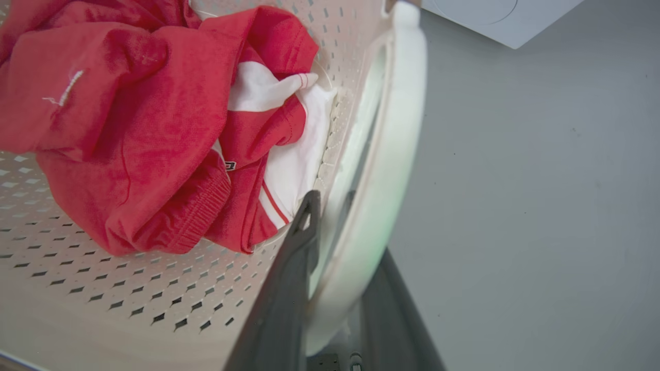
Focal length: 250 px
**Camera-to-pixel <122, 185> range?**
171 mm.

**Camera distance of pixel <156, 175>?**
174 mm.

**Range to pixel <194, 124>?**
179 mm.

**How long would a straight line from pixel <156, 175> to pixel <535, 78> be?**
525 mm.

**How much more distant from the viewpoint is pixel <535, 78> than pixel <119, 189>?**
221 mm.

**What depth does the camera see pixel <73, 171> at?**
166 mm.

